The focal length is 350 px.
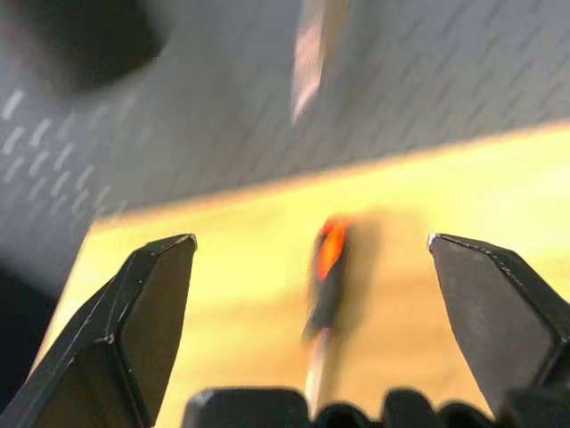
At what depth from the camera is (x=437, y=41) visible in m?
0.228

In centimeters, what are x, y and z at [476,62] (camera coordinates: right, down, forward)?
(13.2, -10.5, 24.0)

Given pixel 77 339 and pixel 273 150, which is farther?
pixel 273 150

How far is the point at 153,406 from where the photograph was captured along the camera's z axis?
72mm

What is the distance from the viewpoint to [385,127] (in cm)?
28.6

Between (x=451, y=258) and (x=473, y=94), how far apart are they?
0.704 feet

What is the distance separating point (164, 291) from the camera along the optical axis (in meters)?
0.080

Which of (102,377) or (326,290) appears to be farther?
(326,290)

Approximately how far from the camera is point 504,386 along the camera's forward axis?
0.241 ft

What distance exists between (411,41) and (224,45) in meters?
0.120

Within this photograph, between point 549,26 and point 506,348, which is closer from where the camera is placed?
point 506,348

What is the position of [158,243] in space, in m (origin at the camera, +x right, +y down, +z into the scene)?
(-0.033, 0.007, 0.091)

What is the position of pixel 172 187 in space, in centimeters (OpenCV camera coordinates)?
(-10.8, -2.6, 33.8)

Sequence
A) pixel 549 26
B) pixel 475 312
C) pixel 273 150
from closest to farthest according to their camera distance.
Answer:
pixel 475 312
pixel 549 26
pixel 273 150

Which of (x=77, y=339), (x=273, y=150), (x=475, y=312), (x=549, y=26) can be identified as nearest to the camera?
(x=77, y=339)

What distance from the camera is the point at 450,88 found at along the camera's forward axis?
0.256 meters

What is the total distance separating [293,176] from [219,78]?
115mm

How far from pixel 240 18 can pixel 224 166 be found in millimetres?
134

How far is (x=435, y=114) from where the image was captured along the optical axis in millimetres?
276

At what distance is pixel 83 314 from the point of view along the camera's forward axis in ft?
0.217

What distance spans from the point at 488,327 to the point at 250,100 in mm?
223

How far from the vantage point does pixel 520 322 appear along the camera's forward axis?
69 millimetres

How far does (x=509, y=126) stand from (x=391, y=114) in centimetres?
10.0
